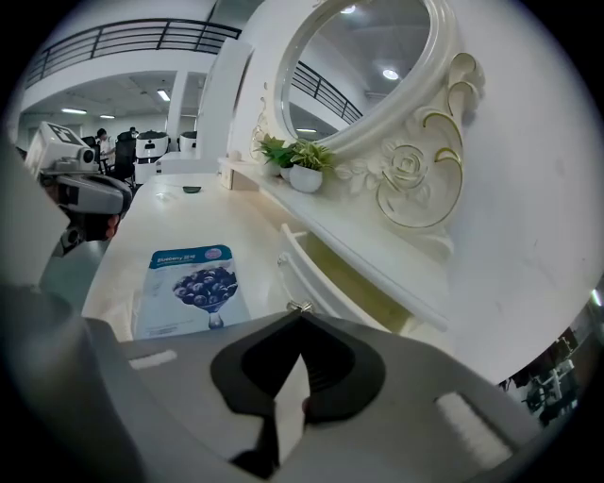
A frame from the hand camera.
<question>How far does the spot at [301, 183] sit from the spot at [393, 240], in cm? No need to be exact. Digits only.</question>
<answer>18</answer>
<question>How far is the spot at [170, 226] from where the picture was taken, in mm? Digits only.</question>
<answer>220</answer>
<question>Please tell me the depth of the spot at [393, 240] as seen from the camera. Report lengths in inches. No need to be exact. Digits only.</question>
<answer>8</answer>
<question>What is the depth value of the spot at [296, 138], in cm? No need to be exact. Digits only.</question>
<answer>35</answer>
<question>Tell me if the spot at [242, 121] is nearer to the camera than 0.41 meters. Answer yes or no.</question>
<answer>No</answer>
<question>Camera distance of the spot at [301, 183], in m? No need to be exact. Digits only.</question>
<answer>0.24</answer>
